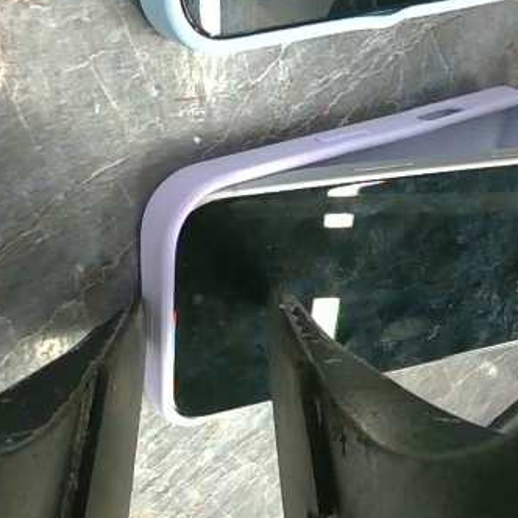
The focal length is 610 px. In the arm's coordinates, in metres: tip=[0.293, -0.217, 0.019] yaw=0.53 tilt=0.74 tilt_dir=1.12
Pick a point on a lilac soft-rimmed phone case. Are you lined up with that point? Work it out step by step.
Lilac soft-rimmed phone case: pixel (493, 119)
Going straight down, the gripper lands at: (206, 308)
Error right in the picture ≈ 0.107 m
Error up in the picture ≈ 0.028 m
Picture right, in the arm's axes = (cos(yaw), sin(yaw)) = (cos(0.53), sin(0.53)) = (0.863, 0.506)
Picture up, in the arm's axes = (-sin(yaw), cos(yaw)) = (-0.506, 0.863)
Move = error right × picture right + error up × picture up = 0.107 × (0.863, 0.506) + 0.028 × (-0.506, 0.863) = (0.078, 0.078) m
Goal = tip + move = (0.293, -0.217) + (0.078, 0.078) = (0.371, -0.139) m
Length of the move = √(0.078² + 0.078²) = 0.110 m
Lined up (within 0.02 m)? 0.110 ≥ 0.02, so no
